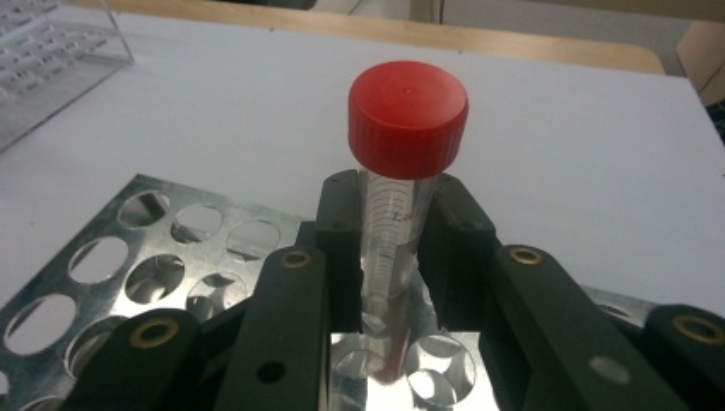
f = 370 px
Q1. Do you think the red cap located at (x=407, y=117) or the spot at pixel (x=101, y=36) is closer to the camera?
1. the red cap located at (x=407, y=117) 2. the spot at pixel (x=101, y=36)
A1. 1

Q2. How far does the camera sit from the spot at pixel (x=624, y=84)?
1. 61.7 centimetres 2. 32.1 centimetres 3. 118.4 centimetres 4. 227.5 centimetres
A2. 2

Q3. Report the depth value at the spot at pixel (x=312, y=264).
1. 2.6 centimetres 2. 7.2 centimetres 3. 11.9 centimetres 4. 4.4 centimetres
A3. 2

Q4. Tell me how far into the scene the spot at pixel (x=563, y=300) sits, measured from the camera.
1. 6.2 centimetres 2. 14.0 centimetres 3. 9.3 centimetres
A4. 1

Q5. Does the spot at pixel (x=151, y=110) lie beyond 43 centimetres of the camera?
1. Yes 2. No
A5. 2

